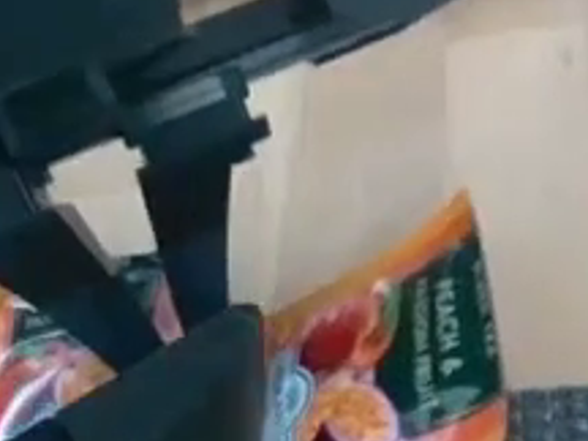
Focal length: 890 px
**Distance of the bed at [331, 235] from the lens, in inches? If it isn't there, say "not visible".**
not visible

**Please compare the surface at [295, 423] and the surface at [551, 118] and say which is nearer to the camera.**
the surface at [295, 423]

**For this image, determine the depth of the surface at [363, 377]. Measure in inches.**
7.8 inches

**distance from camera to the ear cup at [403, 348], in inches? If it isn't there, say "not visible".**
not visible

**How far away does the orange sachet at [366, 368] sit from the point where this was shot, in inches? If it isn't there, say "not visible".**
7.8 inches

